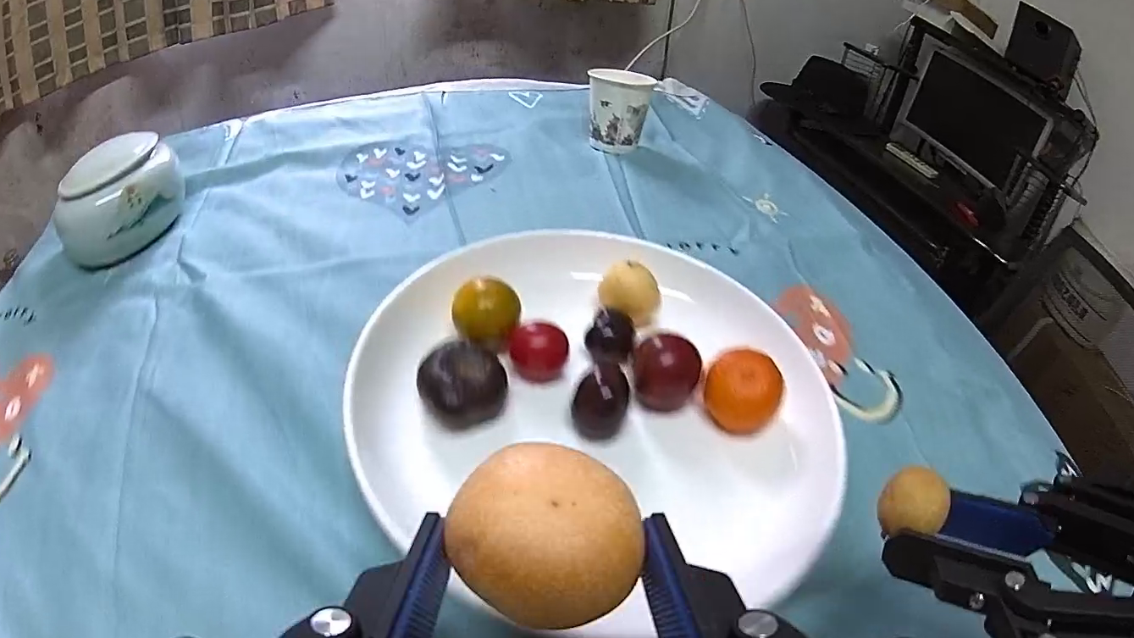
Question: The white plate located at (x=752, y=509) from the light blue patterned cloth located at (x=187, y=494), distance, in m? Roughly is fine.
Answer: 0.29 metres

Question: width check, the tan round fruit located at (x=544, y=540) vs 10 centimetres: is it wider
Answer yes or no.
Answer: no

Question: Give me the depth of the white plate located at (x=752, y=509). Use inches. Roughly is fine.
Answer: 10 inches

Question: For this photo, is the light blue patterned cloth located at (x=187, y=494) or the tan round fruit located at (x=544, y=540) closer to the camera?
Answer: the tan round fruit

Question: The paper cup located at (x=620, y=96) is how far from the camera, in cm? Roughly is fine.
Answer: 46 centimetres

